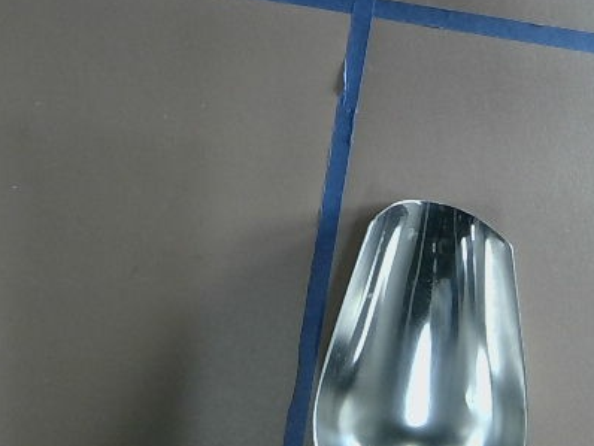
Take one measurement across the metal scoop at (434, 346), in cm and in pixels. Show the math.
Real size ≈ 9.5 cm
Edge pixels: (329, 346), (523, 346)
Apparent size = 523 - 329 = 194 px
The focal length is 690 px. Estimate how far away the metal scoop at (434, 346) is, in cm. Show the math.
Depth = focal length * real size / apparent size = 690 * 9.5 / 194 = 33.8 cm
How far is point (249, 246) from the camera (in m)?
0.349
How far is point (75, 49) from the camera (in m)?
0.346
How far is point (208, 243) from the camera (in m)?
0.348
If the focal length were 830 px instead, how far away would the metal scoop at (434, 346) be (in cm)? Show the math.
Depth = focal length * real size / apparent size = 830 * 9.5 / 194 = 40.6 cm
